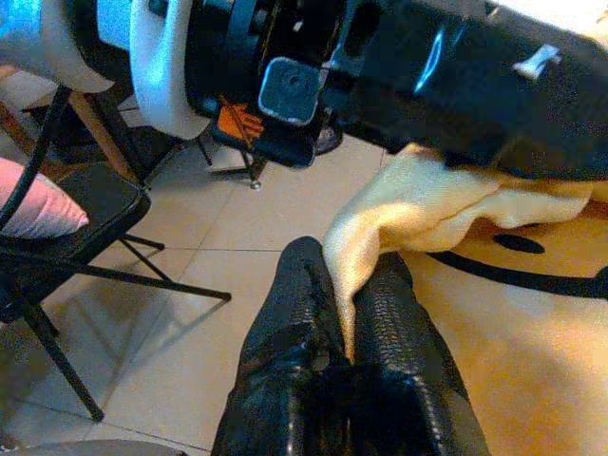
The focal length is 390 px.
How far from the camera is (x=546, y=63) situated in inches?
2.41

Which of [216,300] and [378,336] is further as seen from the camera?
[216,300]

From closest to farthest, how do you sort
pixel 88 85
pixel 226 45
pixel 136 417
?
pixel 226 45, pixel 88 85, pixel 136 417

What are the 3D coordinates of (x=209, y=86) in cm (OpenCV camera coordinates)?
(-2.1, -3.0, 8.5)

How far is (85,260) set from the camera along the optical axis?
0.792 m

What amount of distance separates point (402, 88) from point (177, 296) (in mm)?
1080

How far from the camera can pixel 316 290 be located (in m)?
0.067

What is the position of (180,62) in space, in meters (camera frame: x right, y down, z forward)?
(-0.026, -0.034, 0.082)

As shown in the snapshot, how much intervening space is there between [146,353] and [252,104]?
3.303 ft

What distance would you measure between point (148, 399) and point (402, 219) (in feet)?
3.148

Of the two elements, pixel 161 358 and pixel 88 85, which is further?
pixel 161 358

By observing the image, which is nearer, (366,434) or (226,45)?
(366,434)

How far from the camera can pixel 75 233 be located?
81.2cm

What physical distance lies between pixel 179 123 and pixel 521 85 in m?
0.070

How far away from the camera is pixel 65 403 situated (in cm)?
92.0

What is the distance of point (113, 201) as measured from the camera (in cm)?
84.8

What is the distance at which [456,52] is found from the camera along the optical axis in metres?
0.062

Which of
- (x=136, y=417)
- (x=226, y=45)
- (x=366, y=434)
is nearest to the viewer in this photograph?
(x=366, y=434)

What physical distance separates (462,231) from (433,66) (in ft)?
0.127

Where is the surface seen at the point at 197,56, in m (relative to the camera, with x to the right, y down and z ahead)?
(-0.022, -0.035, 0.082)

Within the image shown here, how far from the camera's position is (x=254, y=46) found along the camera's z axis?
3.14 inches

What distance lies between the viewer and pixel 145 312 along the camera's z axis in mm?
1053
